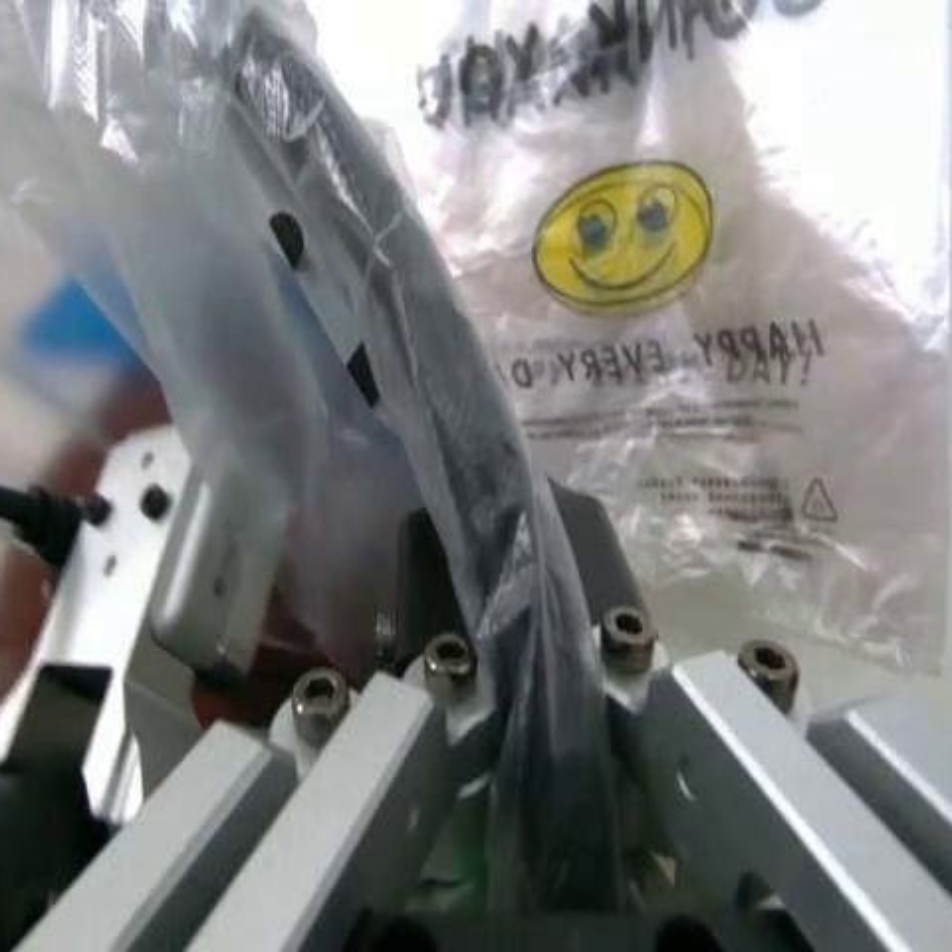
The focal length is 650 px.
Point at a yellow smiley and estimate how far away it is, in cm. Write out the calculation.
Position in the image: (625, 238)
Edges: (536, 238), (709, 238)
Span in pixels = 709 - 536 = 173 px
True span ~ 10.1 cm
Depth = focal length * true span / span in pixels = 650 * 10.1 / 173 = 37.9 cm
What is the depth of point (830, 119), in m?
0.30
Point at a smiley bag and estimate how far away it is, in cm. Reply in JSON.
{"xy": [683, 197], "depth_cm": 36.2}
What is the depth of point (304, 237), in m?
0.12
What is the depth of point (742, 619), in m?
0.37
